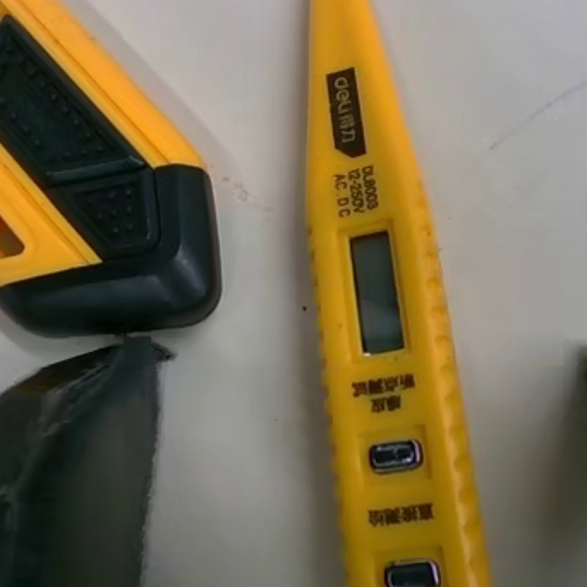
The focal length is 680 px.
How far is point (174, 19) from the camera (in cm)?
11.5
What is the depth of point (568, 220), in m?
0.107
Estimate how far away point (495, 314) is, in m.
0.104
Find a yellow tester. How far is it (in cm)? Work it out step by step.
Pixel: (414, 536)
Edge pixels: (317, 293), (440, 280)
Size in the image = sqrt((440 - 317)^2 + (293 - 280)^2) = 124 px
True size ≈ 1.7 cm
Distance = focal length * true size / size in the image = 680 * 1.7 / 124 = 9.3 cm
